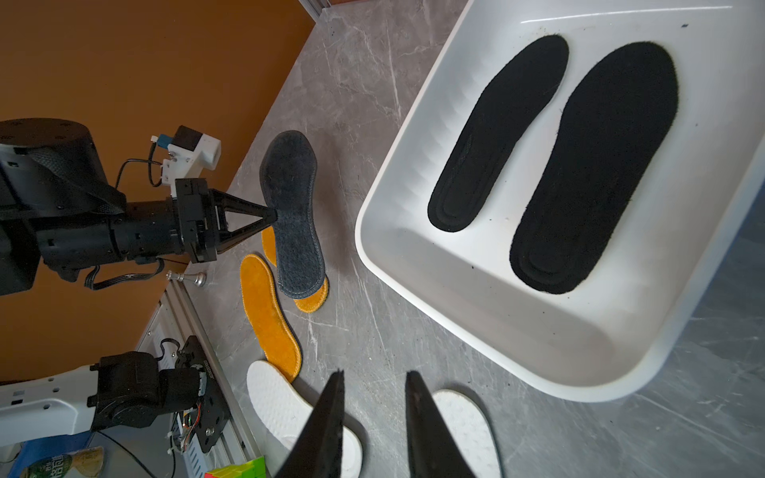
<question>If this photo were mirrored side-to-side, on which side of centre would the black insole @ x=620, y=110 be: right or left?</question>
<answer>left</answer>
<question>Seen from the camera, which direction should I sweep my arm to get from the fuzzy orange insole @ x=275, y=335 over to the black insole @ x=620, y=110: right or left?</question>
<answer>right</answer>
